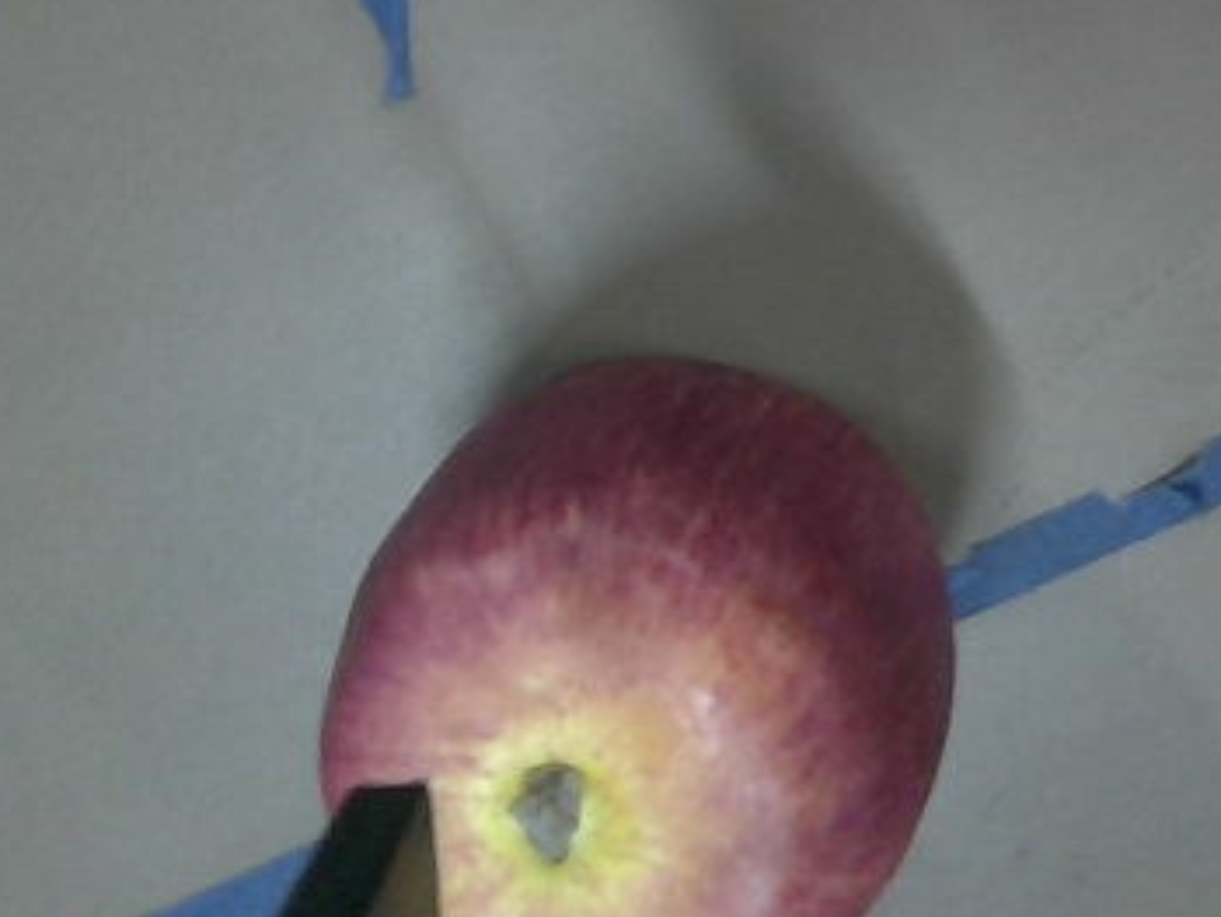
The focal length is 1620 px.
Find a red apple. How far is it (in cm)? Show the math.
Pixel: (647, 636)
Edges: (357, 606), (926, 796)
Apparent span = sqrt((926 - 357)**2 + (796 - 606)**2) = 600 px
Actual span ~ 6.8 cm
Distance = focal length * actual span / apparent span = 1620 * 6.8 / 600 = 18.4 cm
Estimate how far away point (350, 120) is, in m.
0.221
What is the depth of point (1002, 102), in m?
0.214
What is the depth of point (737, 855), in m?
0.172
